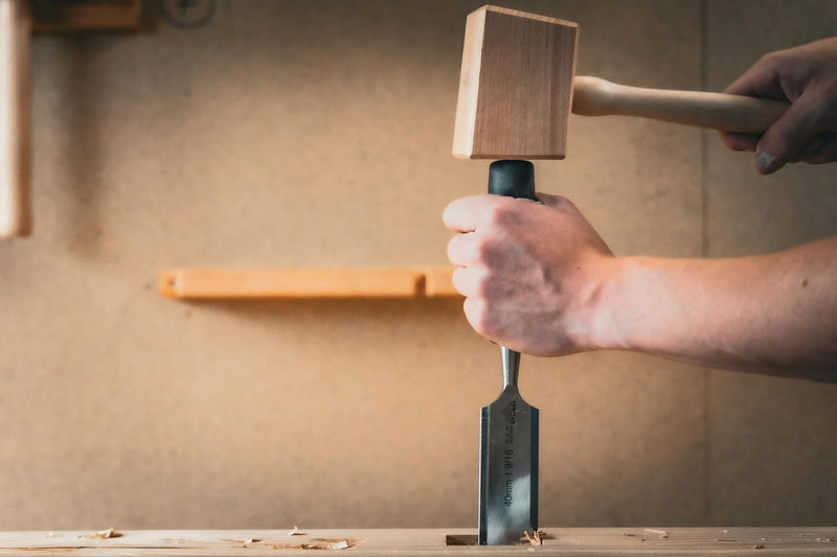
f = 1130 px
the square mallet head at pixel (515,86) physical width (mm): 74
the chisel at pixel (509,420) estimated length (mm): 271
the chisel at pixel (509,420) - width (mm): 38
